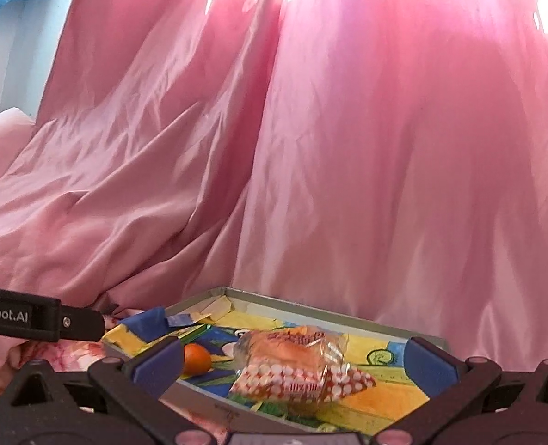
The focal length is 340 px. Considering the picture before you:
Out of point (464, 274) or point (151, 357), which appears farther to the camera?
point (464, 274)

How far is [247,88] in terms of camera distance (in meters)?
0.513

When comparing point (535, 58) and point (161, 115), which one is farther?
point (161, 115)

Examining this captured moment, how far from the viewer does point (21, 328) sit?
4.80 inches

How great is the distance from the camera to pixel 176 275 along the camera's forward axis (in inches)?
19.21

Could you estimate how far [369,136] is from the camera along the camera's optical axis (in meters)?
0.434

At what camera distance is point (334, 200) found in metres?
0.450

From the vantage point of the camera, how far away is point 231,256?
53.1 centimetres

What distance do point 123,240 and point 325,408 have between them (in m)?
0.341

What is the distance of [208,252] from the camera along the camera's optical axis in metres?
0.529

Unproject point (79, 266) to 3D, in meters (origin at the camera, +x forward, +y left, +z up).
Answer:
(0.393, 0.255, -0.051)

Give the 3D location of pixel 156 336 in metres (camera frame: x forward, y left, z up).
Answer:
(0.382, 0.144, -0.135)

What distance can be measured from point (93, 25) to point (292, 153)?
0.595 m

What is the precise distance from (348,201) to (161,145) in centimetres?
33.2

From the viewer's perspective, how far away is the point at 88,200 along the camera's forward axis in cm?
48.5

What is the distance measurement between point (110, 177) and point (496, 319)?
63.4cm

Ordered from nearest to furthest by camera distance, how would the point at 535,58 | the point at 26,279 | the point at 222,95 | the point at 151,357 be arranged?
the point at 151,357, the point at 26,279, the point at 535,58, the point at 222,95

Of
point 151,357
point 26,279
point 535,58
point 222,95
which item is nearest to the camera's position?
point 151,357

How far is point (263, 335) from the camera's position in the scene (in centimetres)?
28.9

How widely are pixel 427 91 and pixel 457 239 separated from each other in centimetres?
22.7

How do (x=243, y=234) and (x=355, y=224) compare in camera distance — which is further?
(x=243, y=234)

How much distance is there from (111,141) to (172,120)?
144 mm

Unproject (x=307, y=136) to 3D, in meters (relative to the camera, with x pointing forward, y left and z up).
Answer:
(0.441, -0.043, 0.114)
